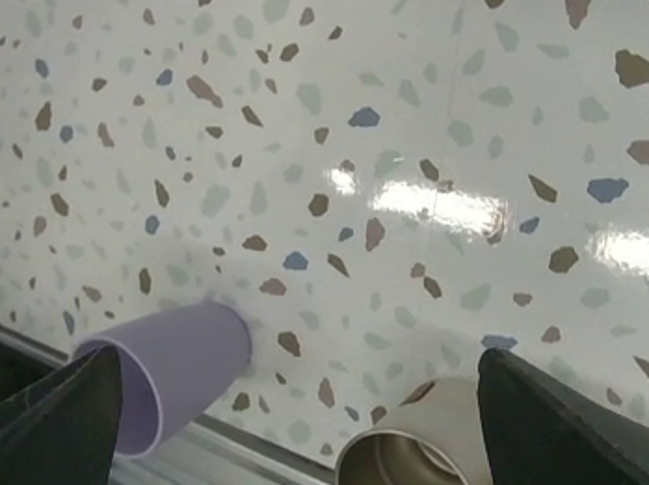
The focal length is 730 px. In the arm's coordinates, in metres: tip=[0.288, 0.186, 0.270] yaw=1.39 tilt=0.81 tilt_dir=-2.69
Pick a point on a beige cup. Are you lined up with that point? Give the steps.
Beige cup: pixel (411, 476)
Going straight down, the gripper lands at: (581, 202)
Offset right in the image ≈ -0.078 m
Offset up in the image ≈ -0.167 m
Image right, in the arm's axes = (cos(yaw), sin(yaw)) = (cos(1.39), sin(1.39)) = (0.180, 0.984)
Image up, in the arm's axes = (-sin(yaw), cos(yaw)) = (-0.984, 0.180)
Move = offset right · image right + offset up · image up = -0.078 · (0.180, 0.984) + (-0.167) · (-0.984, 0.180) = (0.150, -0.107) m
Goal = tip + move = (0.288, 0.186) + (0.150, -0.107) = (0.438, 0.079) m
Distance to move = √(0.150² + (-0.107)²) = 0.184 m
Lined up (within 0.02 m)? 0.184 ≥ 0.02, so no
